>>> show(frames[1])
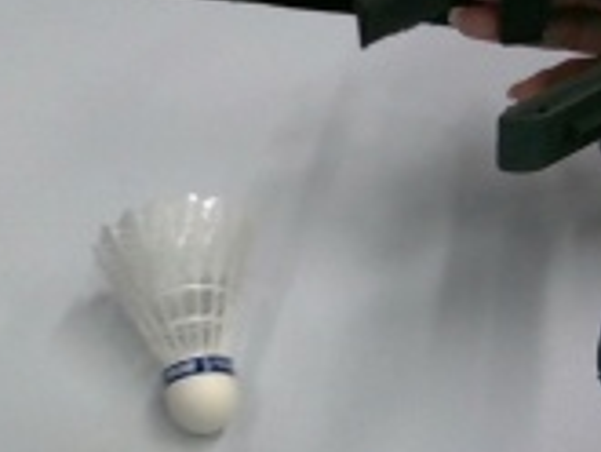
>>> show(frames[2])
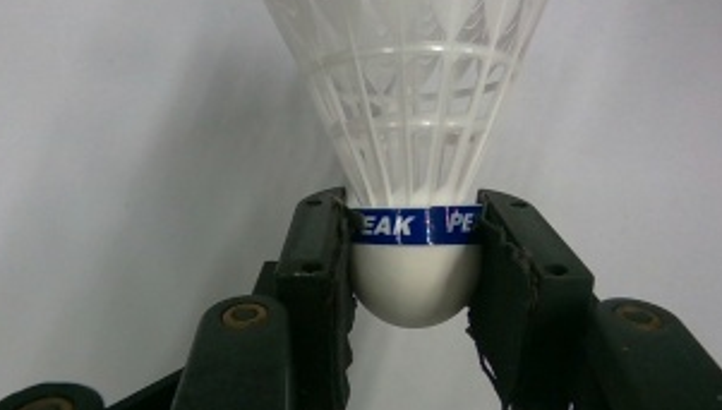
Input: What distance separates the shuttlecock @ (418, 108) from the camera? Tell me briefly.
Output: 82 mm from the camera.
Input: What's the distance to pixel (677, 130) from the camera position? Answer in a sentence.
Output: The depth is 168 mm.
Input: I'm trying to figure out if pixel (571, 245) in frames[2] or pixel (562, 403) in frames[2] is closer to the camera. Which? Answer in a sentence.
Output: It looks like pixel (562, 403) in frames[2] is nearer.
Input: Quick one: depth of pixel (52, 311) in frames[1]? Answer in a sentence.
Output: The camera is 322 mm from pixel (52, 311) in frames[1].
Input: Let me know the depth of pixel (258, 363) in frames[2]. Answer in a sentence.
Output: I'd say 62 mm.
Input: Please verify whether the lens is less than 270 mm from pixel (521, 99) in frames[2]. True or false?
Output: True
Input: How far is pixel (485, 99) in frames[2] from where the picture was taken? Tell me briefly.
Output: Somewhere near 84 mm.
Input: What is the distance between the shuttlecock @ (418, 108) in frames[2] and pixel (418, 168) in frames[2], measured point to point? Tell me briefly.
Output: Around 10 mm, point to point.
